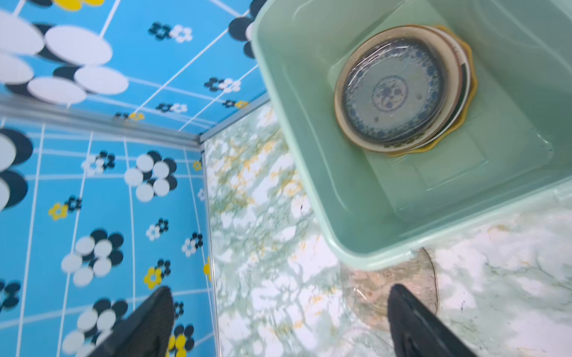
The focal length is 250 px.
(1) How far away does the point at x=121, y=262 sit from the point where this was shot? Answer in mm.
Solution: roughly 608 mm
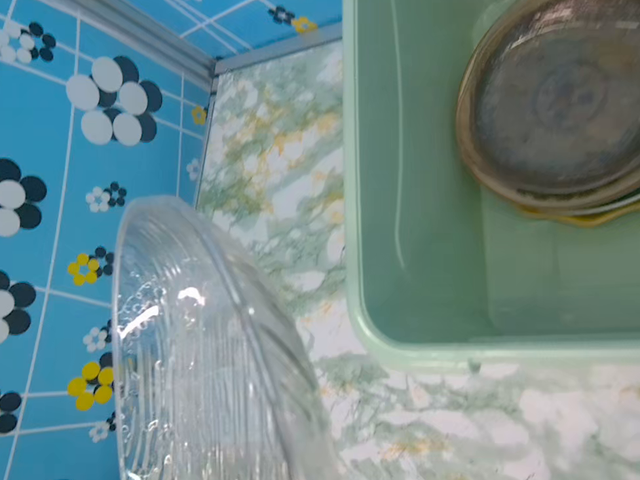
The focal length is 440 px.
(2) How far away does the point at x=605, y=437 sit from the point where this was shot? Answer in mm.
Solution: roughly 330 mm
